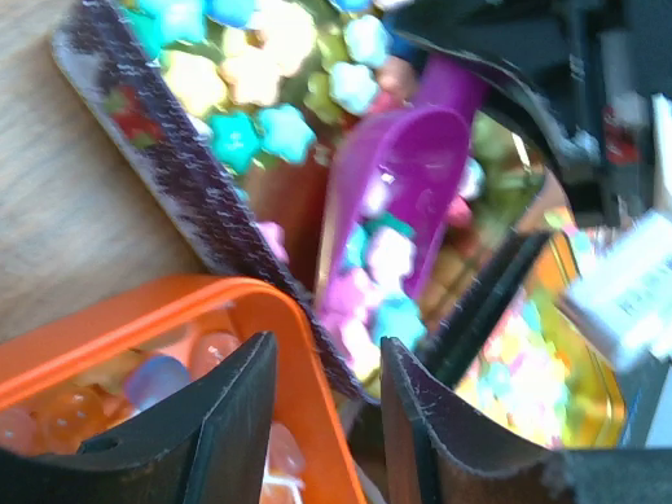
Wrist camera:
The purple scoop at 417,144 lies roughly 10.4 cm from the fingertips.
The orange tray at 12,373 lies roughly 7.9 cm from the fingertips.
